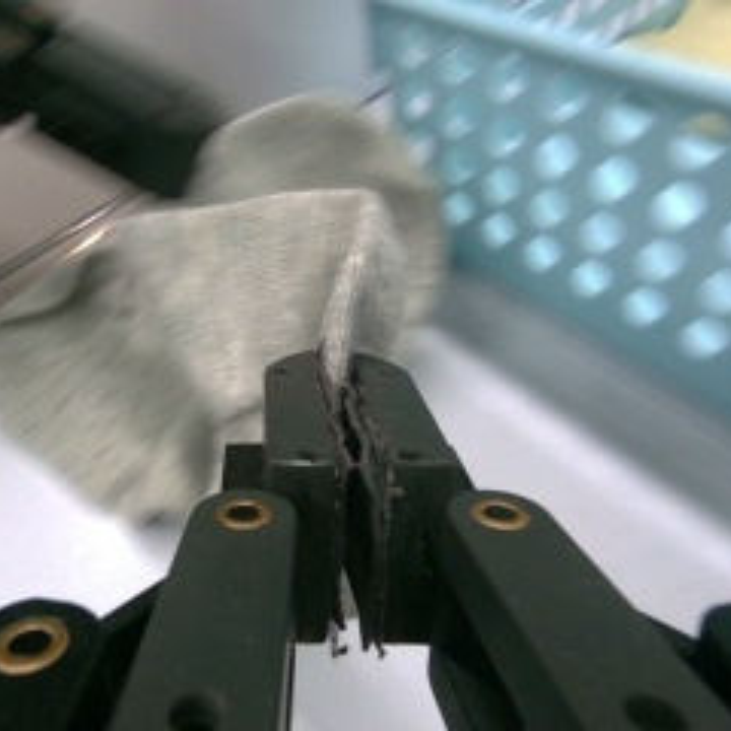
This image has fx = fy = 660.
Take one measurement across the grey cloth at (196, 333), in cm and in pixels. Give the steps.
Real size ~ 13.0 cm
Edges: (44, 459), (408, 159)
Apparent size = sqrt((408 - 44)**2 + (459 - 159)**2) = 472 px
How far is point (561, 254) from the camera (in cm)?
17.2
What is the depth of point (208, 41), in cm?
25.5
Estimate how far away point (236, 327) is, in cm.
15.6
